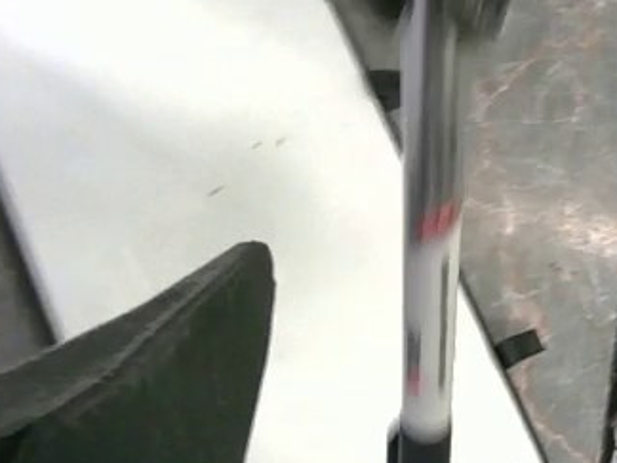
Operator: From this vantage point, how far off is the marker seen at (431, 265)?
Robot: 14.2 centimetres
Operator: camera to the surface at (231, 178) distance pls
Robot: 34.8 centimetres
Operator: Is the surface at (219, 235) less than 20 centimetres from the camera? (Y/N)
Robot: N
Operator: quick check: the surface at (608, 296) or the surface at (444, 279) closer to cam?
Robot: The surface at (444, 279)
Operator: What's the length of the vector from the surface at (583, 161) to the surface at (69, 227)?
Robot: 28.4 centimetres
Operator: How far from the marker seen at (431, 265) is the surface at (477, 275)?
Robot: 31.1 centimetres
